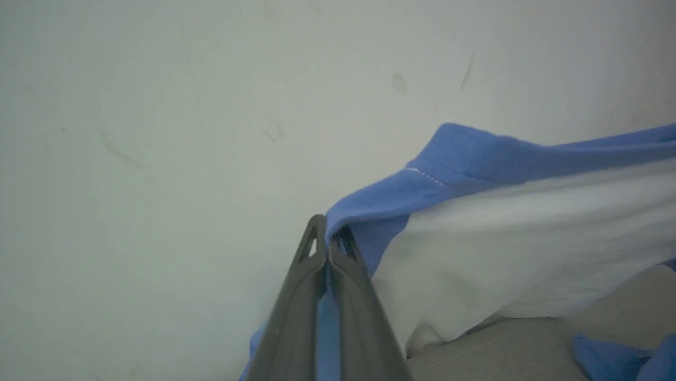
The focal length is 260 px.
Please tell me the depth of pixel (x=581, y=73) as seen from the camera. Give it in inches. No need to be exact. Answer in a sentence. From the viewpoint of this photo, pixel (x=581, y=73) is 9 inches away.
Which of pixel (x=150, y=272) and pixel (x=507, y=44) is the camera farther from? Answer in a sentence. Depth comparison of pixel (x=150, y=272) and pixel (x=507, y=44): the farther is pixel (x=150, y=272).
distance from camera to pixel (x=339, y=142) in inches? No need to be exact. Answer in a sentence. The distance between the camera and pixel (x=339, y=142) comes out to 8 inches.
